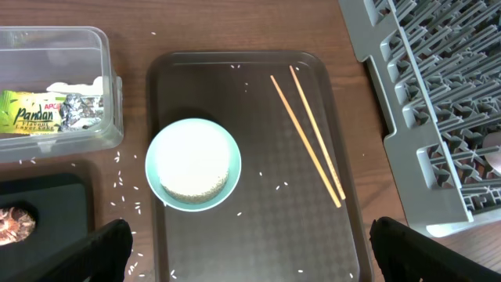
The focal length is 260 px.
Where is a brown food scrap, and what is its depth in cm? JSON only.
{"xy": [12, 224], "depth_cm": 28.9}
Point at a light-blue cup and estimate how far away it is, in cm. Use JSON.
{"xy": [192, 164], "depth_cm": 35.5}
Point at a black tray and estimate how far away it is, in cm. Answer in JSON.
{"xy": [47, 195], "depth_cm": 32.0}
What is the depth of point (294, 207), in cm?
38.3
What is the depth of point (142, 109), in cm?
37.7
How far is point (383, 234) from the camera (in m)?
0.089
